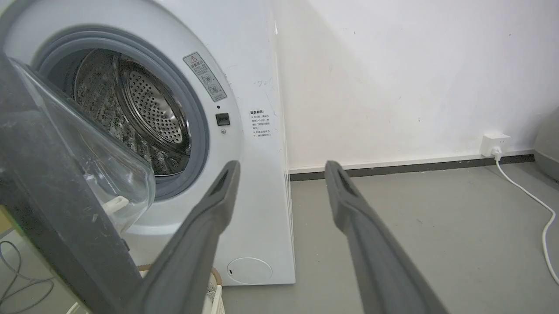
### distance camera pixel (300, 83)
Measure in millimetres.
About 813 millimetres.

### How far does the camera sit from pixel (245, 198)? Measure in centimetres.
I'd estimate 43.0 centimetres.

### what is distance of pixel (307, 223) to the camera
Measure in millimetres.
775 millimetres or so.

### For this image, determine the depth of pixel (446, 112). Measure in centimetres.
85.1 centimetres, roughly.

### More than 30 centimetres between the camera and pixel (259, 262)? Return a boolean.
True

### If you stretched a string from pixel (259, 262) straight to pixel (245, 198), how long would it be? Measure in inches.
Roughly 7.8 inches in a straight line.

